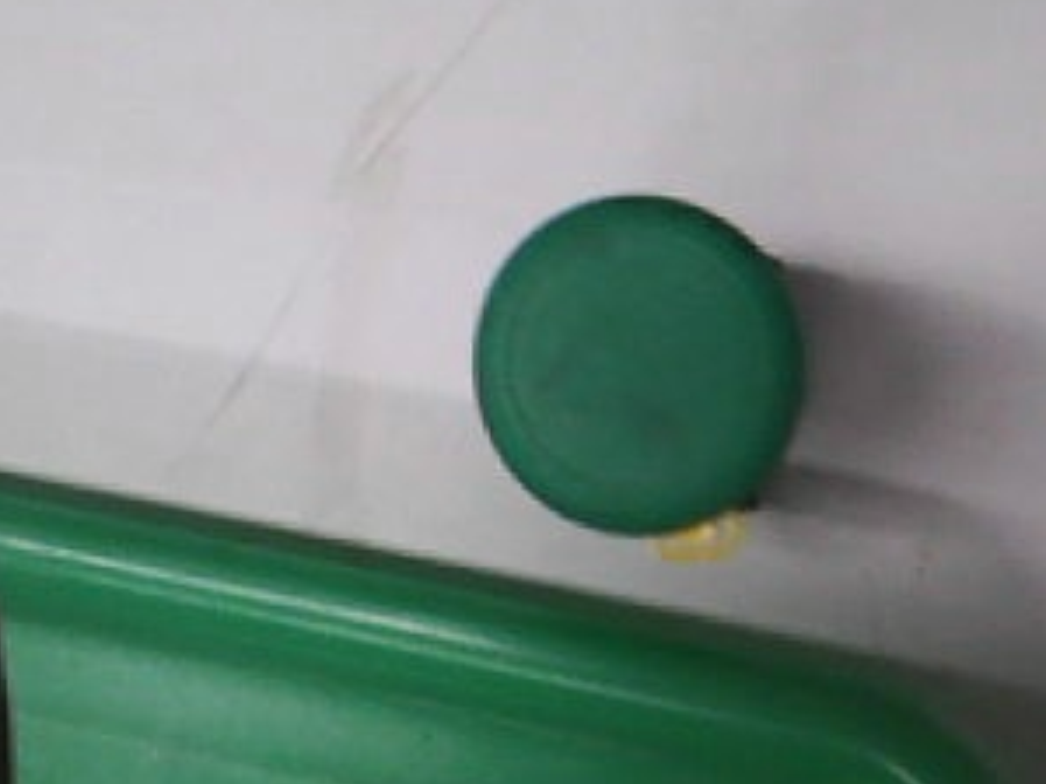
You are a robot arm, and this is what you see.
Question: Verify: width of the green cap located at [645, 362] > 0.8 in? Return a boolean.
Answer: True

